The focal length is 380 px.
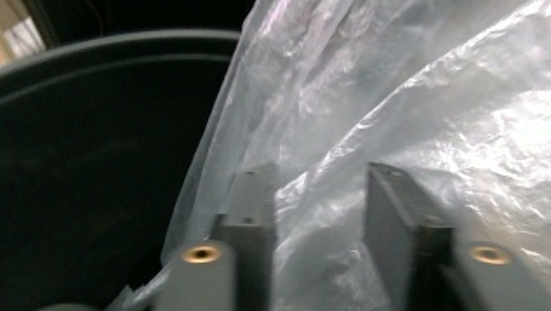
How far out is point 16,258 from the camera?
0.726ft

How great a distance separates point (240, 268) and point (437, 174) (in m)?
0.06

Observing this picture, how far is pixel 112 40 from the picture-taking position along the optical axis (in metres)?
0.23

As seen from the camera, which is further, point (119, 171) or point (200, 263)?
point (119, 171)

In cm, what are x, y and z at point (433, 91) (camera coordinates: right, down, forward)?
(4.9, -2.0, 11.5)

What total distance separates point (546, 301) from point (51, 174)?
0.809ft

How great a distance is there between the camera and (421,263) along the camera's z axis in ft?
0.24

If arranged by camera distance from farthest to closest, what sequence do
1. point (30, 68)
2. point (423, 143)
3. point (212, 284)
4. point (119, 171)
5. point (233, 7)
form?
point (233, 7) > point (119, 171) > point (30, 68) > point (423, 143) > point (212, 284)

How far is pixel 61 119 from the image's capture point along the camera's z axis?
22.5cm

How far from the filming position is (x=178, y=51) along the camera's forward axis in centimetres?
23.0

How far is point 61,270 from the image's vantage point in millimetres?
245

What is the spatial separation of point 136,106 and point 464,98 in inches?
7.61

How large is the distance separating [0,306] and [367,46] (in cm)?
24.1

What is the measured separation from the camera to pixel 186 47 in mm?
229

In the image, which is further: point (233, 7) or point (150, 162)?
point (233, 7)

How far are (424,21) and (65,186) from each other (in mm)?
220

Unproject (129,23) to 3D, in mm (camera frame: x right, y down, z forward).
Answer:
(-577, -522, 1533)

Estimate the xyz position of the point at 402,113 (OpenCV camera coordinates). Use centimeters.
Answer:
(4.1, -1.3, 12.0)

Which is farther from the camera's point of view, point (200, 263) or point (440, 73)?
point (440, 73)

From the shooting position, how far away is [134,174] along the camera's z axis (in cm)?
25.6

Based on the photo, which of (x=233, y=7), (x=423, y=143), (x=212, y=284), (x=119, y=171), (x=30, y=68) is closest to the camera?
(x=212, y=284)

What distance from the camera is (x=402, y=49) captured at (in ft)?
0.41

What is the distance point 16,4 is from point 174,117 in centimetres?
195.0
